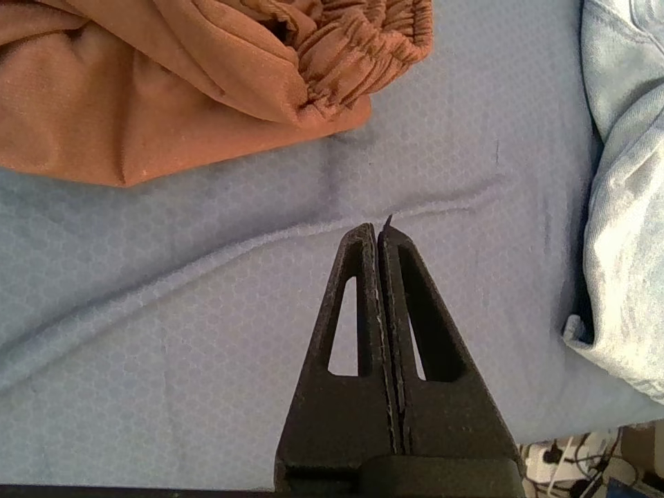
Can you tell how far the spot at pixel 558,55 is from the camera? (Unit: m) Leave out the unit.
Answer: 0.36
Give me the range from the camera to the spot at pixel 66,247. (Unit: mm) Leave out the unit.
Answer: 214
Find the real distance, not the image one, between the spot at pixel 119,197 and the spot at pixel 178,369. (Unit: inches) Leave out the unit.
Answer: 4
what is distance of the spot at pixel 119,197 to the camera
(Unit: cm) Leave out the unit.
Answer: 22
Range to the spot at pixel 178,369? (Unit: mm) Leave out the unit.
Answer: 241
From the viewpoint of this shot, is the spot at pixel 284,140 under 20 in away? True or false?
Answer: True.
